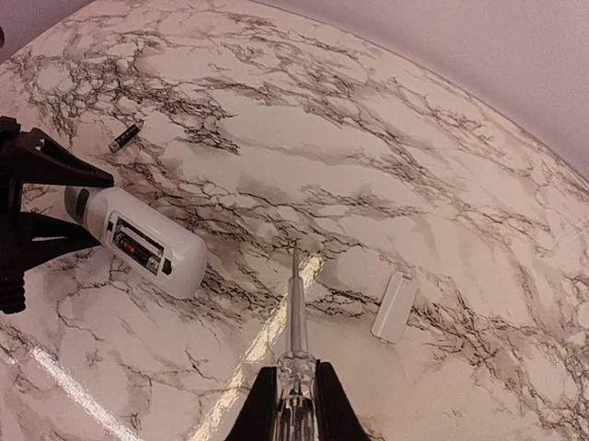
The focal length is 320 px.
Question: Depth reading at the spot at (223, 367)?
Answer: 221 millimetres

Question: Locate a desk and estimate the distance from the camera (millimeters).
Answer: (368, 138), 346 millimetres

Question: Could you estimate how far the spot at (475, 196) is from the camera?
Answer: 326 millimetres

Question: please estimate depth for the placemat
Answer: I don't see the placemat anywhere in the frame.

Question: Give a pixel on the thin grey stick, and its distance along the optical axis in millimeters.
Answer: (294, 311), 109 millimetres

